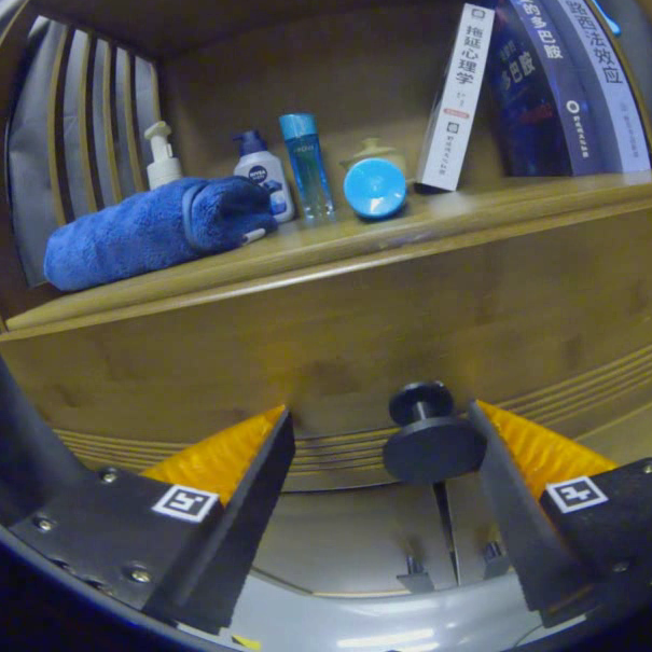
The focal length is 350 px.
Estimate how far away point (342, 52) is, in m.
0.41
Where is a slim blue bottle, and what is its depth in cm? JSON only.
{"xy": [307, 166], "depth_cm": 38.6}
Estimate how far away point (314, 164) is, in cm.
38.6
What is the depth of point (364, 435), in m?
0.15
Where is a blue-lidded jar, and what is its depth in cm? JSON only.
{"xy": [374, 185], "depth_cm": 16.7}
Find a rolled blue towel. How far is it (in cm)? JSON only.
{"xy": [154, 232], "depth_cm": 18.3}
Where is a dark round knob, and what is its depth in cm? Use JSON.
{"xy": [430, 434], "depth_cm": 11.5}
